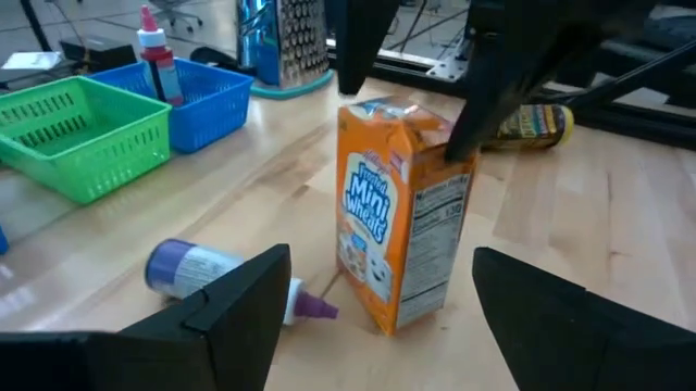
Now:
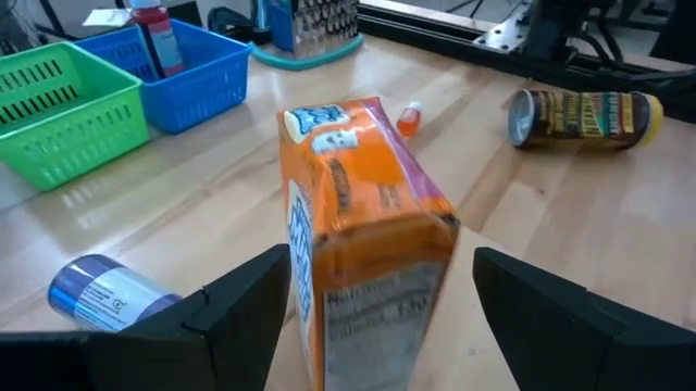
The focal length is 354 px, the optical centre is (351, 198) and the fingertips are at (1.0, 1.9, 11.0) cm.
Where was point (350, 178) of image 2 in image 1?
[417, 126]
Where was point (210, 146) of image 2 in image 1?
[225, 161]
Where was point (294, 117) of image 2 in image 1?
[358, 107]
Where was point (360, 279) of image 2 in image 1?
[430, 184]
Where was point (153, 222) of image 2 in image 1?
[197, 221]
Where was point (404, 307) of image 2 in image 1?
[449, 212]
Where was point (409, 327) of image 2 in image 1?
[450, 228]
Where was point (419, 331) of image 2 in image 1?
[455, 234]
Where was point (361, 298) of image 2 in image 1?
[430, 199]
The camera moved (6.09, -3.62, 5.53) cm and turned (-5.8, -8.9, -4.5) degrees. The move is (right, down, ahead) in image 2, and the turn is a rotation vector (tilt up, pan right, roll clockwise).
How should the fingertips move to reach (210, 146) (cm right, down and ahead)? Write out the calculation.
Same point in image 1: (225, 161)
Lens distortion: small
With the camera's turn undone = (225, 161) rotated by (5.8, 8.9, 4.5) degrees = (287, 119)
Parallax in x = 287 - 210 = 77 px
Pixels from centre = 287 - 351 = -64 px
Depth = (focal length · move right - pixels from centre · move ahead) / parallax = (354 · 6.09 - (-64) · 5.53) / 77 = (2155.86 - (-353.92)) / 77 = 2509.78 / 77 = 32.6 cm
Right of the camera = (x - centre x) · depth / focal length = (210 - 351) · 32.6 / 354 = -13.0 cm
Down from the camera = (y - centre y) · depth / focal length = (146 - 198) · 32.6 / 354 = -4.8 cm
From the fingertips = (right, down, depth) - fingertips = (-13.0, -4.8, 32.6) - (1.0, 1.9, 11.0) = (-14.0, -6.7, 21.6) cm
Would the fingertips close on that exact spot? no
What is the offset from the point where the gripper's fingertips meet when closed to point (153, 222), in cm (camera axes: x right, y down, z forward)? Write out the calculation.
Same point in image 1: (197, 221)
Lens distortion: small
With the camera's turn undone = (197, 221) rotated by (5.8, 8.9, 4.5) degrees = (259, 175)
Parallax in x = 259 - 153 = 106 px
Pixels from centre = 259 - 351 = -92 px
Depth = (focal length · move right - pixels from centre · move ahead) / parallax = (354 · 6.09 - (-92) · 5.53) / 106 = (2155.86 - (-508.76)) / 106 = 2664.62 / 106 = 25.1 cm
Right of the camera = (x - centre x) · depth / focal length = (153 - 351) · 25.1 / 354 = -14.0 cm
Down from the camera = (y - centre y) · depth / focal length = (222 - 198) · 25.1 / 354 = 1.7 cm
From the fingertips = (right, down, depth) - fingertips = (-14.0, 1.7, 25.1) - (1.0, 1.9, 11.0) = (-15.0, -0.2, 14.1) cm
Would the fingertips close on that exact spot? no
